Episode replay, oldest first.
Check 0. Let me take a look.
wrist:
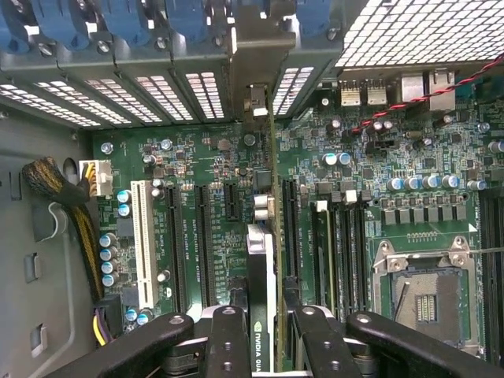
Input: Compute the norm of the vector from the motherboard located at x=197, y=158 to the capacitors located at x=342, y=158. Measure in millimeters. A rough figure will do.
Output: 102 millimetres.
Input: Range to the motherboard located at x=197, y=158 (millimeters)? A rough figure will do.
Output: 220 millimetres.
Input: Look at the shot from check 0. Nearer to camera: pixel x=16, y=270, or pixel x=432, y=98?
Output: Pixel x=16, y=270.
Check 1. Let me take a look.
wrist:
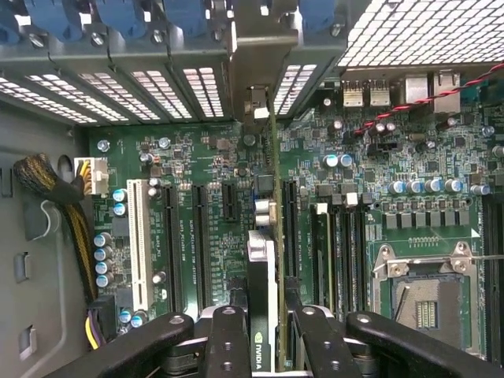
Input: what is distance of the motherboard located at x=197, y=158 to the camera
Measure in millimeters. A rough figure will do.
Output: 215 millimetres.
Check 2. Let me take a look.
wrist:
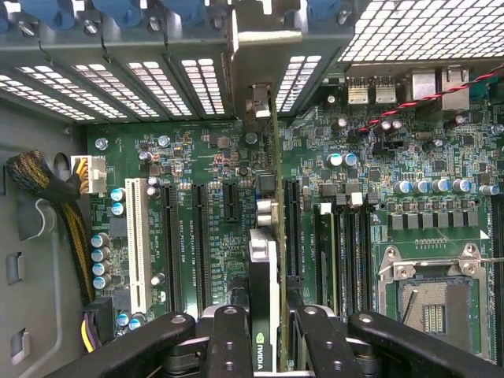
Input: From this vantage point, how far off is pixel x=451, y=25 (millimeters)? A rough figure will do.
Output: 138 millimetres.
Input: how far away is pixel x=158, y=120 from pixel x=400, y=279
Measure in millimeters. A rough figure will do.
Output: 196 millimetres.
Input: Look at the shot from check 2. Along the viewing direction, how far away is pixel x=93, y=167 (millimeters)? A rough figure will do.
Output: 187 millimetres.
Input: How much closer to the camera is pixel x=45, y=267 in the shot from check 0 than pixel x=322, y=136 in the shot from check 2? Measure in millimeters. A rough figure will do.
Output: 40 millimetres.
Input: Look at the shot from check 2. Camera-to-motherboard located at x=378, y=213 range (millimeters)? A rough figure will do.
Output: 212 millimetres.
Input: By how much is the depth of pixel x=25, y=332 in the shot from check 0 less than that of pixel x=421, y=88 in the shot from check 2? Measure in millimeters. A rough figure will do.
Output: 31 millimetres.
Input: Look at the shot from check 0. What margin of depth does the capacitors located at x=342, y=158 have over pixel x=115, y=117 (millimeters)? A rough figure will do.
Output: 30 millimetres.
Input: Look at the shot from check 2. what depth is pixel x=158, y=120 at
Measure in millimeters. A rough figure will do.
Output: 202 millimetres.
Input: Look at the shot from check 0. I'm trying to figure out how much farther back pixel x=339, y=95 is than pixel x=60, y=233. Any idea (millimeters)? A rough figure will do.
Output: 32 millimetres.
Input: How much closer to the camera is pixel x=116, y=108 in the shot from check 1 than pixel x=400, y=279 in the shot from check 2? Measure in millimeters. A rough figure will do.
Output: 38 millimetres.
